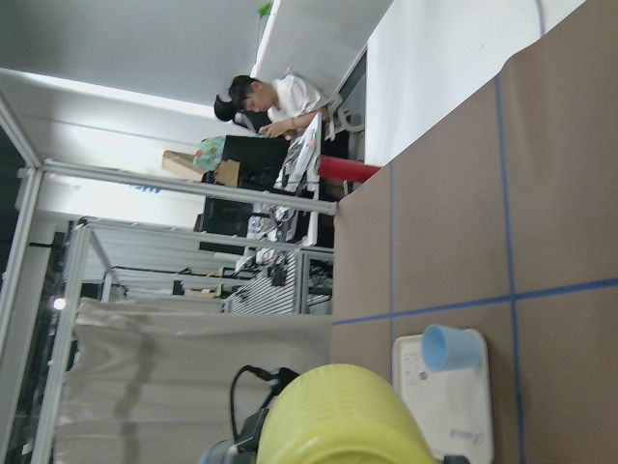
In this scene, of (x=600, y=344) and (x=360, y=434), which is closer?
(x=360, y=434)

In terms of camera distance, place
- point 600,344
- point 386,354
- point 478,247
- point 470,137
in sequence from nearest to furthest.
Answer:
point 600,344 → point 478,247 → point 470,137 → point 386,354

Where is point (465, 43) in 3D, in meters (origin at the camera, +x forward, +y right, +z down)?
(1.101, 0.384, -0.460)

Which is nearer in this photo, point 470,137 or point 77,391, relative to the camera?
point 470,137

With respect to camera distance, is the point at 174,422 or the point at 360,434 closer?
the point at 360,434

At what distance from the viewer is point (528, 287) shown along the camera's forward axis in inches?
26.69

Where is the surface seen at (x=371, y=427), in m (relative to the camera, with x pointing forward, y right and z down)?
(0.224, 0.031, 0.099)

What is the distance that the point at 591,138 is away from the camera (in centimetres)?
60.1

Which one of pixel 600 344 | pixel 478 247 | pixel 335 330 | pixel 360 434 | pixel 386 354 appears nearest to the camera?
pixel 360 434

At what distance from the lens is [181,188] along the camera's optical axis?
1.380 m

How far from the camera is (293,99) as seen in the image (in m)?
2.628

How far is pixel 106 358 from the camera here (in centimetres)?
175.1

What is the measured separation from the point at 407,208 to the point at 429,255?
16.0 centimetres

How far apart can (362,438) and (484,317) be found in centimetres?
61.1

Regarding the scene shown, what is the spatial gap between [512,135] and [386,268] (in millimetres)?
477

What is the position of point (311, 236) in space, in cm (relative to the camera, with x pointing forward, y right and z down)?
(213.9, 0.6, 2.8)

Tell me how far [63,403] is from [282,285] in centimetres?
103.2

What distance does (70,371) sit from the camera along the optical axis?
169.6 centimetres

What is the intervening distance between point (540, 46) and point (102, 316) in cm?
170.8

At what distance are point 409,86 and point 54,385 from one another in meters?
1.651

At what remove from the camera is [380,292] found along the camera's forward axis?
3.754 feet

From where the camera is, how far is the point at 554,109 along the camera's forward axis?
0.669m

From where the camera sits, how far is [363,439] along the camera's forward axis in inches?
8.61
